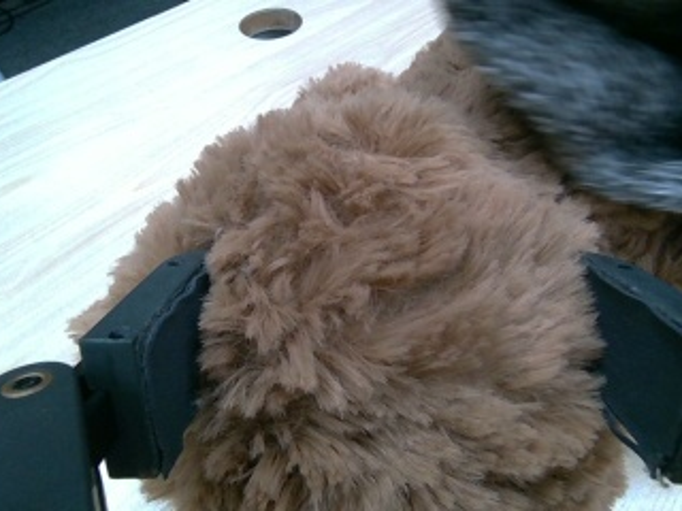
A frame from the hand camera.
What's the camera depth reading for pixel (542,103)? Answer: 11.1 cm
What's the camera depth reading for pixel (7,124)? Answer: 30.1 cm
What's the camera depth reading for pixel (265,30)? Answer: 37.4 cm
